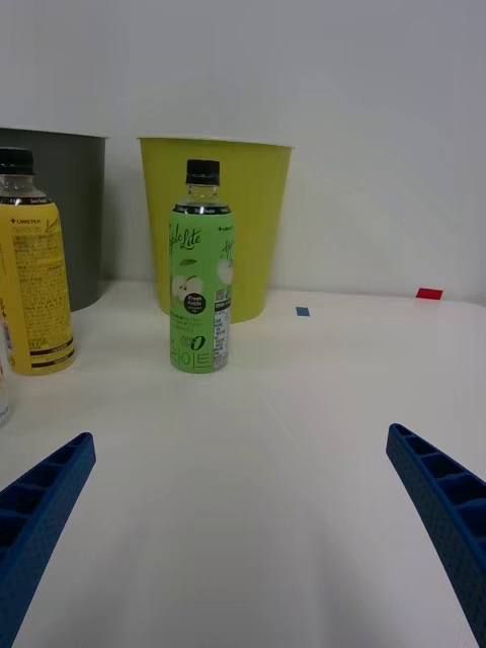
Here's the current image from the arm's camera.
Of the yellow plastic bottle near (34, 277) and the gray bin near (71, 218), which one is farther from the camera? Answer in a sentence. Depth comparison of the gray bin near (71, 218) and the yellow plastic bottle near (34, 277): the farther is the gray bin.
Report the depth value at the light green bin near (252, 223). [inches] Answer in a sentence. The camera is separated from the light green bin near (252, 223) by 19.6 inches.
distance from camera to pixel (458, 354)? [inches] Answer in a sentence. Measured from the camera, pixel (458, 354) is 19.8 inches away.
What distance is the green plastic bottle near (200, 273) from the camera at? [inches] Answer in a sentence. The green plastic bottle near (200, 273) has a depth from the camera of 14.5 inches.
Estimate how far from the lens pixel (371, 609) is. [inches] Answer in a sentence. The estimated depth of pixel (371, 609) from the camera is 8.1 inches.
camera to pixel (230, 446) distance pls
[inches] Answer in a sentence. Measured from the camera, pixel (230, 446) is 12.5 inches away.
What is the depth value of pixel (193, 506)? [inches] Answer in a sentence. Pixel (193, 506) appears at a camera distance of 10.2 inches.
